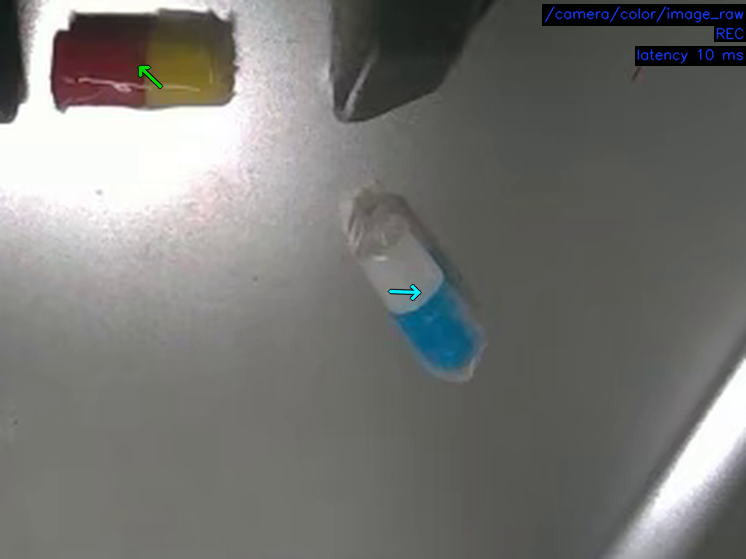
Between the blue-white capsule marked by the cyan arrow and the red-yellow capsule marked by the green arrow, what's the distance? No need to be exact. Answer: Around 4 cm.
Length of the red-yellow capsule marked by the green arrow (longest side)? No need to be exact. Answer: Around 2 cm.
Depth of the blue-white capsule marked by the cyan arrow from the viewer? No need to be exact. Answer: Around 11 cm.
